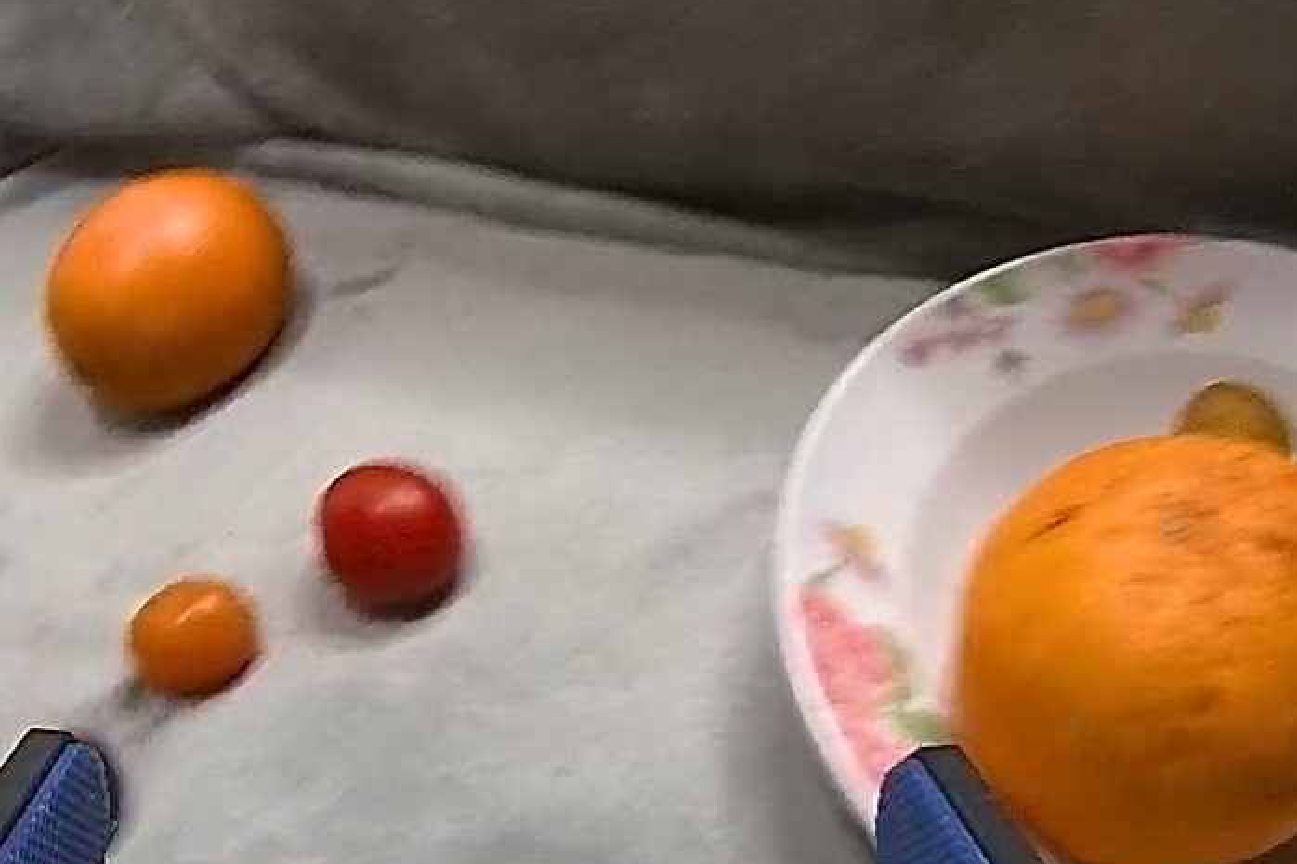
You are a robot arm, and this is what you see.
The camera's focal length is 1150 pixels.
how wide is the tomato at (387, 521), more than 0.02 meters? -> yes
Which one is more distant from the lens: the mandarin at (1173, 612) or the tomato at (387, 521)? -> the tomato
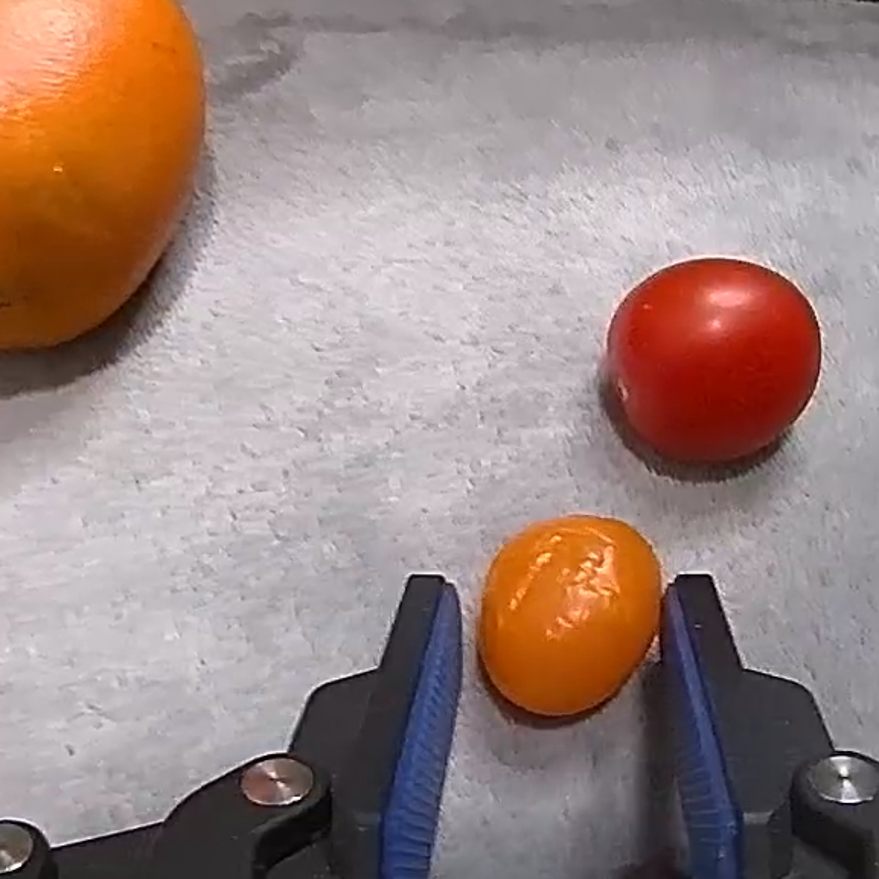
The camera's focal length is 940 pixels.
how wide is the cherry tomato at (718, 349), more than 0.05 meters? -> no
